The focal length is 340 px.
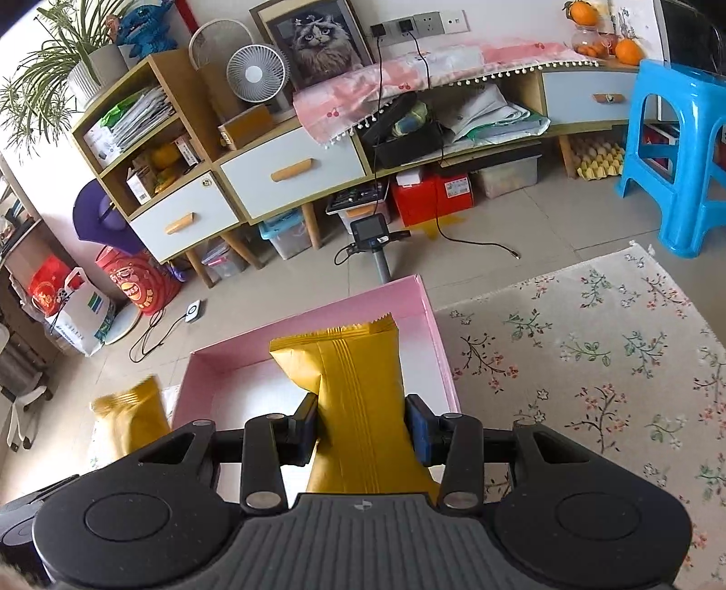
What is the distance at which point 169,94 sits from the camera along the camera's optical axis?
62.3 centimetres

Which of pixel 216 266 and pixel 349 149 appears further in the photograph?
pixel 216 266

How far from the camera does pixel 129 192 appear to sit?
86.0cm

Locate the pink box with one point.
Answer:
(313, 327)

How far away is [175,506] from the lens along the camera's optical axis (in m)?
0.048

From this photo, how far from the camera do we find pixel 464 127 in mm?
770

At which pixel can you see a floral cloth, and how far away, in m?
(590, 344), 0.231 m

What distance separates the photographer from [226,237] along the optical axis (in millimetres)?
1001

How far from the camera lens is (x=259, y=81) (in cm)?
73.2

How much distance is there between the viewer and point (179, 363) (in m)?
0.949

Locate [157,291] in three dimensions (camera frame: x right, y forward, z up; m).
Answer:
(-0.836, 1.173, 0.119)

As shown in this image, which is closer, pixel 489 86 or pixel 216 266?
pixel 489 86

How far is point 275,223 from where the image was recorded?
3.311 ft

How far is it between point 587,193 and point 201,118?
1.165 m

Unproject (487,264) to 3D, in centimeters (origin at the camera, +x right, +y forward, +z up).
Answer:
(30.2, 78.6, 13.8)

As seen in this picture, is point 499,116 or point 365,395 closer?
point 365,395

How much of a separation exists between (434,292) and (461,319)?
1.653ft

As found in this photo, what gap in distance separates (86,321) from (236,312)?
92.6 cm

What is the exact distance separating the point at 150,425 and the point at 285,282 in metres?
0.869
